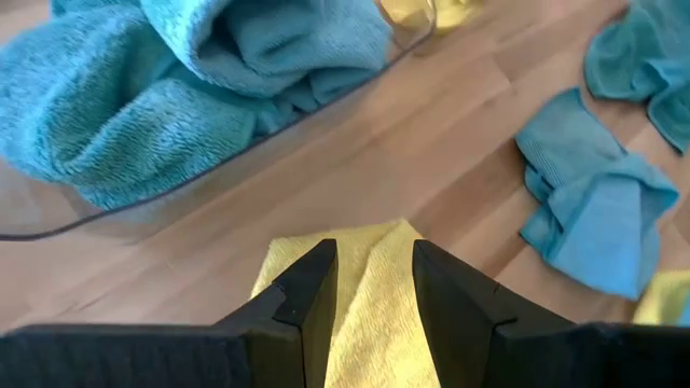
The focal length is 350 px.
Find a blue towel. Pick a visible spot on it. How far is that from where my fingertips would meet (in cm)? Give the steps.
Where the fingertips would meet: pixel (380, 258), depth ≈ 11.0 cm
Blue towel: pixel (605, 194), depth ≈ 31.0 cm
Forward = object depth - fingertip depth = 31.0 - 11.0 = 20.0 cm
Right of the fingertips ≈ 22.1 cm
Down from the fingertips ≈ -2.2 cm
Straight-line distance = √(forward² + right² + down²) = √(20.0² + 22.1² + (-2.2)²) = 29.9 cm
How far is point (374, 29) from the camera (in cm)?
21.0
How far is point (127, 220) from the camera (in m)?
0.229
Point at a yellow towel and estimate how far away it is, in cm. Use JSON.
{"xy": [380, 357], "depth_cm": 22.8}
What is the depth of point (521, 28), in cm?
39.4
